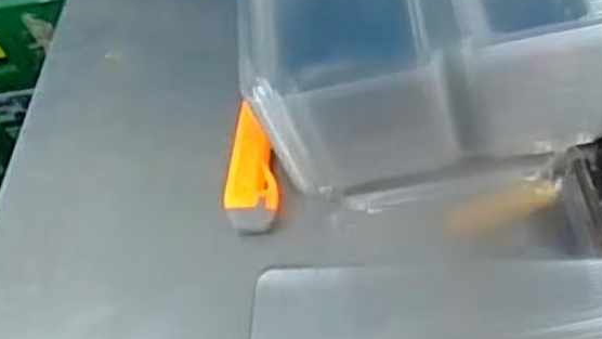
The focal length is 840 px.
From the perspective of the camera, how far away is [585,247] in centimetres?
60.6

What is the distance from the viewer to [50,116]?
0.753 metres

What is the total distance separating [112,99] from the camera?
2.456 feet

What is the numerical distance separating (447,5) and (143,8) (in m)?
0.349

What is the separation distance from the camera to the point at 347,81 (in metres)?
0.554

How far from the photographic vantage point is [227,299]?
629mm

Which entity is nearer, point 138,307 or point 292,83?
point 292,83

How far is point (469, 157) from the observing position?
2.022 ft

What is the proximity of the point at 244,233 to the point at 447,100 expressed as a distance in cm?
19.1

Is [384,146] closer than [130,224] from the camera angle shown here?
Yes

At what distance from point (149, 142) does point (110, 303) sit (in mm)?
139

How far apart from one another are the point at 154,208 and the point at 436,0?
28.2cm

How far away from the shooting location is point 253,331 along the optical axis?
510 millimetres

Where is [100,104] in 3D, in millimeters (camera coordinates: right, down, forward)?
(-168, -57, 749)

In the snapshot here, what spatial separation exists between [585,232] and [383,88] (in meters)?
0.192

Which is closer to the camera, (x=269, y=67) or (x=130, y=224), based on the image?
(x=269, y=67)

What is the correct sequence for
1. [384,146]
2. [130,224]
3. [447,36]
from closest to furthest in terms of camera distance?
[447,36]
[384,146]
[130,224]

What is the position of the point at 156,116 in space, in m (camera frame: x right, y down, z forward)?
(-0.119, -0.046, 0.732)

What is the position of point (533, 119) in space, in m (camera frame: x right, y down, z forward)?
(0.165, -0.035, 0.581)

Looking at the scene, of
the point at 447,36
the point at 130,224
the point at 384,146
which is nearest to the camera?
the point at 447,36

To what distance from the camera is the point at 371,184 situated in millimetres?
628

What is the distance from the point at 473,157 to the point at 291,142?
137 mm

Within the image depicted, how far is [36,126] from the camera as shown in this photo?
752 millimetres
